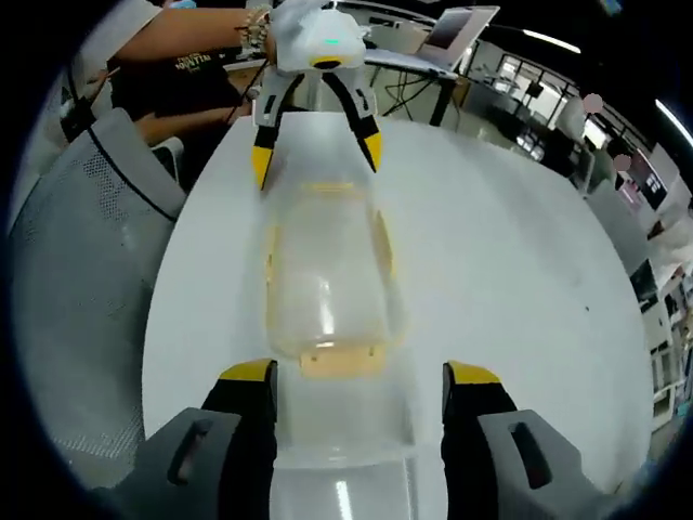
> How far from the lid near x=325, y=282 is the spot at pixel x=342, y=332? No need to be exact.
46mm
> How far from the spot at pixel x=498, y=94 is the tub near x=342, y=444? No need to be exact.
5164mm
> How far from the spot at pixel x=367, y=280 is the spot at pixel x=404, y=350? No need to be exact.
69mm
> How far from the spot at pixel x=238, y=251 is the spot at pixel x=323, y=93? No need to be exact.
2082mm
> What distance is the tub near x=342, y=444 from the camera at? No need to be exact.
125mm
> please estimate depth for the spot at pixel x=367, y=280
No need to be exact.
203mm
